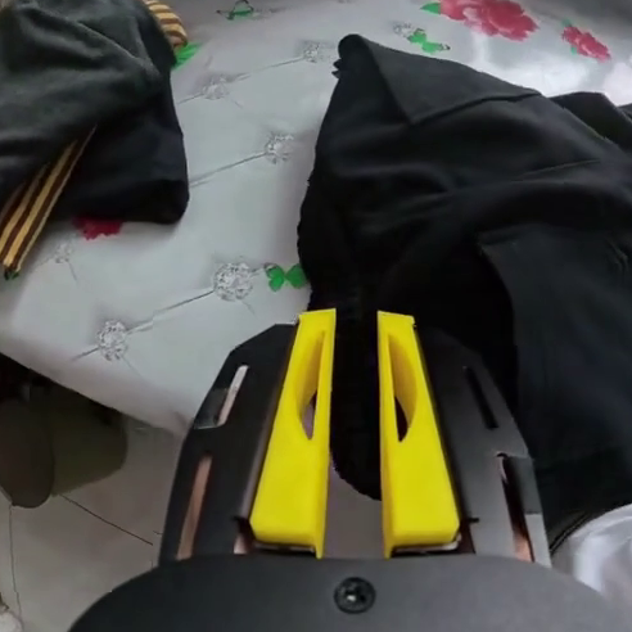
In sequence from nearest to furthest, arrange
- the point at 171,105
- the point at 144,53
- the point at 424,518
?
1. the point at 424,518
2. the point at 144,53
3. the point at 171,105

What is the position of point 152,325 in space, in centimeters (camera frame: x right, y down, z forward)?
(-13.1, 0.8, 27.6)

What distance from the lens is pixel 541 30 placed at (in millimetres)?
327

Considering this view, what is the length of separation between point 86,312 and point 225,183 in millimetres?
165

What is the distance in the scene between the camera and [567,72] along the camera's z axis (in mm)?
309

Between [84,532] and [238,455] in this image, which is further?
[84,532]

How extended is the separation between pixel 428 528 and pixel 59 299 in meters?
0.35

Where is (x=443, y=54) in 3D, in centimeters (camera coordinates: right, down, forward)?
(13.3, -29.2, 32.2)

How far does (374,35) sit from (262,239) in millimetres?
280

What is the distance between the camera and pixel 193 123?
32.2 cm

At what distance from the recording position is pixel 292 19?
34.7 cm

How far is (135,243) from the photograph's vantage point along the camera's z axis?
29.5 centimetres

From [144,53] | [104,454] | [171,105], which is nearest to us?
[144,53]

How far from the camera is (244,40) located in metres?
0.34

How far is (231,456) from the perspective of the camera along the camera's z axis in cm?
7.6

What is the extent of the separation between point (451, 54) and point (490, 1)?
16.4 centimetres

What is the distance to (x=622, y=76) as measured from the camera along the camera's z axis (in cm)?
30.6

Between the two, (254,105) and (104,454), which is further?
(104,454)

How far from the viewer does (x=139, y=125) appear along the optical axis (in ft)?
0.97

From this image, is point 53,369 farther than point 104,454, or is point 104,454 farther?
point 104,454

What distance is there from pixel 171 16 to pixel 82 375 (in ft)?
1.20

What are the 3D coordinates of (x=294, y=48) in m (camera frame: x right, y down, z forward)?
(-0.032, -0.293, 0.335)

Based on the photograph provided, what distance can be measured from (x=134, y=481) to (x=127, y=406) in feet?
3.12
